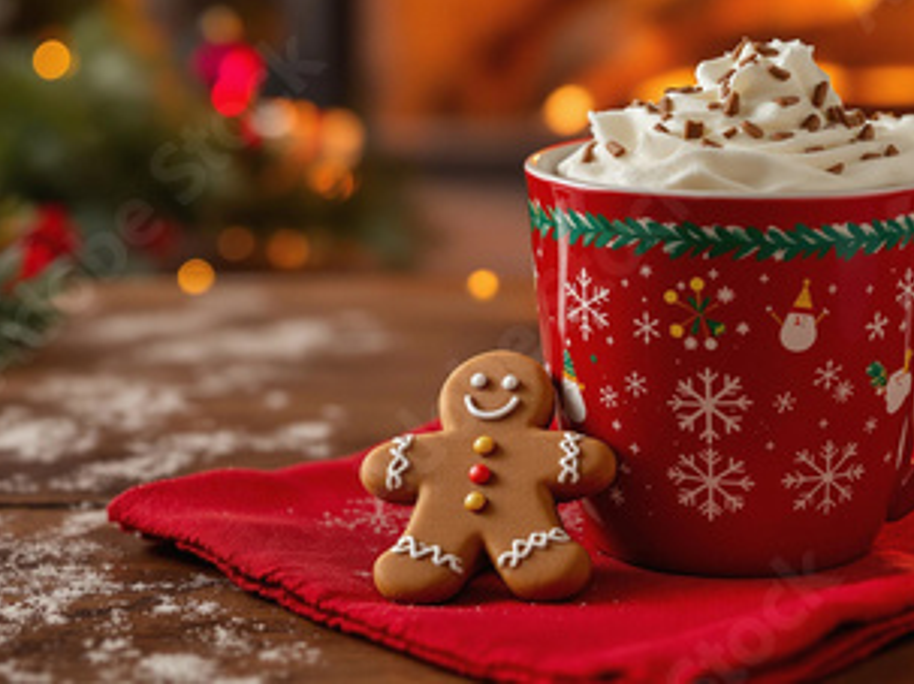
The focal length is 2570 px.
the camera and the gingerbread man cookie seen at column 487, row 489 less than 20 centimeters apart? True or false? False
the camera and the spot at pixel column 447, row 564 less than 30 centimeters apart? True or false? False
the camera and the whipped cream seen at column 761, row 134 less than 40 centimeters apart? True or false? False
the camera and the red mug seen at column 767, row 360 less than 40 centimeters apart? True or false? False
